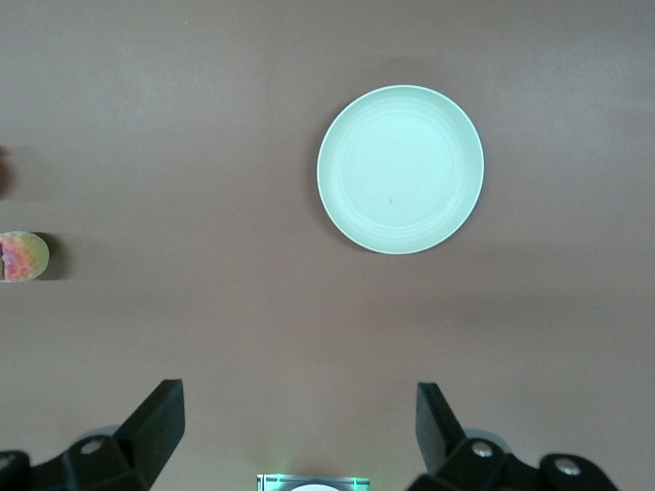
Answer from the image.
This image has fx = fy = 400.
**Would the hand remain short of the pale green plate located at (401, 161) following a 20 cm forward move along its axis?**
yes

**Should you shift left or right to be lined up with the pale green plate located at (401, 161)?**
right

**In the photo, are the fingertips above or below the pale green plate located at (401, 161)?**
below

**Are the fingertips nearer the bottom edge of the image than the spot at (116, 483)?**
no

